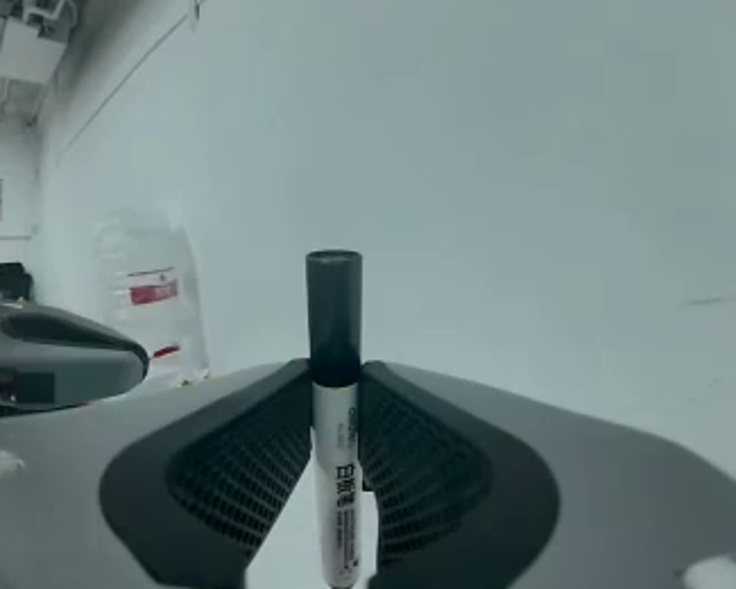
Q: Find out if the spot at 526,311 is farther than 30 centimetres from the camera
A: Yep.
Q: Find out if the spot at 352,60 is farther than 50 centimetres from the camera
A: Yep.
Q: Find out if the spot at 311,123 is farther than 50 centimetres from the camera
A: Yep.
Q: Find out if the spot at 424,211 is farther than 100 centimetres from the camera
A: Nope.
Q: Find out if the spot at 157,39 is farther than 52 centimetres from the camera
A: Yep.
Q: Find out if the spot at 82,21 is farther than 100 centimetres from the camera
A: Yep.
